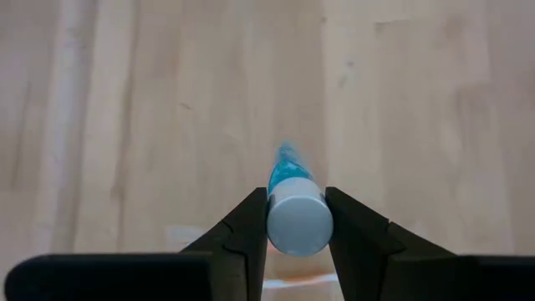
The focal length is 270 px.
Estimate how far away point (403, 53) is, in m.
0.237
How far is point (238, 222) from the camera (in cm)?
7.2
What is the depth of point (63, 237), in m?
0.254
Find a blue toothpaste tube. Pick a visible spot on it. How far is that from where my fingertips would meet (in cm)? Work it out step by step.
Where the fingertips would meet: pixel (294, 196), depth ≈ 10.9 cm
Blue toothpaste tube: pixel (299, 217), depth ≈ 8.6 cm
Ahead = object depth - fingertip depth = 8.6 - 10.9 = -2.3 cm
Right of the fingertips ≈ -0.1 cm
Down from the fingertips ≈ 0.3 cm
Total distance = √(ahead² + right² + down²) = √((-2.3)² + (-0.1)² + 0.3²) = 2.3 cm
